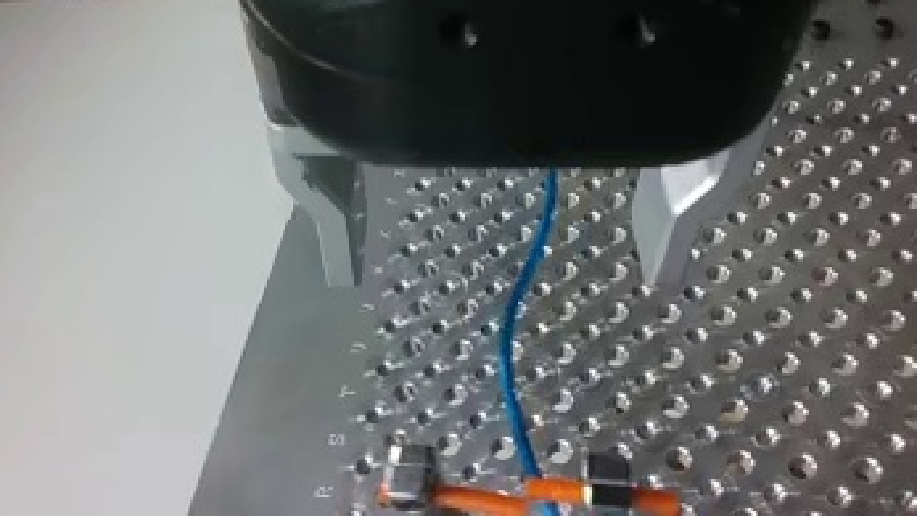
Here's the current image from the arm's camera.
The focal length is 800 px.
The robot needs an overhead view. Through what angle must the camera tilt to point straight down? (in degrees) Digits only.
40
